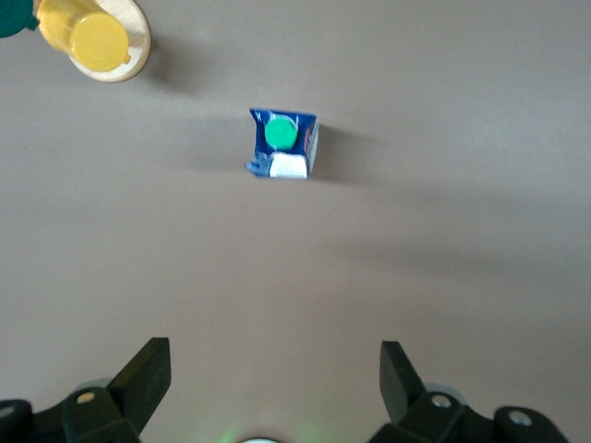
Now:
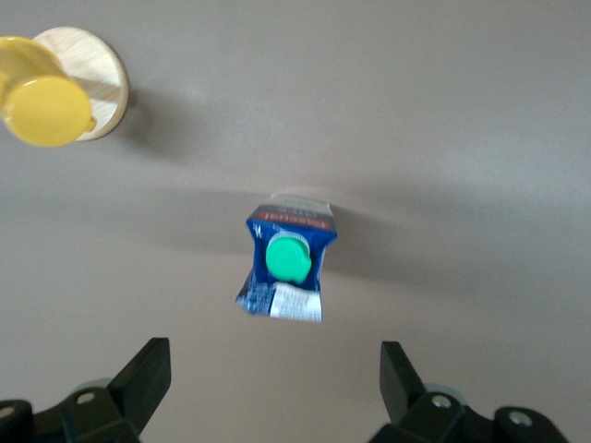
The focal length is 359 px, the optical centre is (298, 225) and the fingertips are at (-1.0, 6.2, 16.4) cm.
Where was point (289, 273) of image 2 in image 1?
[281, 143]
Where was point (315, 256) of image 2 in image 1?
[301, 132]
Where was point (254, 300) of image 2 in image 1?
[258, 166]
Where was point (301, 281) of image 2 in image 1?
[290, 147]
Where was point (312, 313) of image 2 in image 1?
[300, 171]
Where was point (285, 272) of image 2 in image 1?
[279, 142]
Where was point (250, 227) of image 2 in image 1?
[253, 114]
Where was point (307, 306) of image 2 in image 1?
[295, 166]
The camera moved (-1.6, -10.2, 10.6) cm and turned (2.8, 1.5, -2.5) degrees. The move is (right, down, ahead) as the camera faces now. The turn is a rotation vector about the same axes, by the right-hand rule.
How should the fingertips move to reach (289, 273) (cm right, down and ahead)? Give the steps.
In image 1: (281, 143)
Lens distortion: small
With the camera's turn undone = (281, 143) rotated by (-2.8, -1.5, 2.5) degrees = (275, 160)
Shift in y = 160 - 273 = -113 px
Pixels from centre = 160 - 225 = -65 px
Depth = (focal length * move down - pixels from centre * move ahead) / shift = (359 * (-10.2) - (-65) * 10.6) / (-113) = (-3661.8 - (-689)) / (-113) = -2972.8 / (-113) = 26.3 cm
Right of the camera = (x - centre x) * depth / focal length = (289 - 298) * 26.3 / 359 = -0.7 cm
Down from the camera = (y - centre y) * depth / focal length = (273 - 225) * 26.3 / 359 = 3.5 cm
Offset = (right, down, depth) - fingertips = (-0.7, 3.5, 26.3) - (-1.0, 6.2, 16.4) = (0.3, -2.7, 9.9) cm
If I closed now, would that point be between the fingertips? no
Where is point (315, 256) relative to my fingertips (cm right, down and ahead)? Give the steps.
In image 1: (301, 132)
Lens distortion: small
With the camera's turn undone = (301, 132) rotated by (-2.8, -1.5, 2.5) degrees = (295, 151)
Shift in y = 151 - 256 = -105 px
Pixels from centre = 151 - 225 = -74 px
Depth = (focal length * move down - pixels from centre * move ahead) / shift = (359 * (-10.2) - (-74) * 10.6) / (-105) = (-3661.8 - (-784.4)) / (-105) = -2877.4 / (-105) = 27.4 cm
Right of the camera = (x - centre x) * depth / focal length = (315 - 298) * 27.4 / 359 = 1.3 cm
Down from the camera = (y - centre y) * depth / focal length = (256 - 225) * 27.4 / 359 = 2.4 cm
Offset = (right, down, depth) - fingertips = (1.3, 2.4, 27.4) - (-1.0, 6.2, 16.4) = (2.3, -3.8, 11.0) cm
If I closed now, would that point be between the fingertips? no
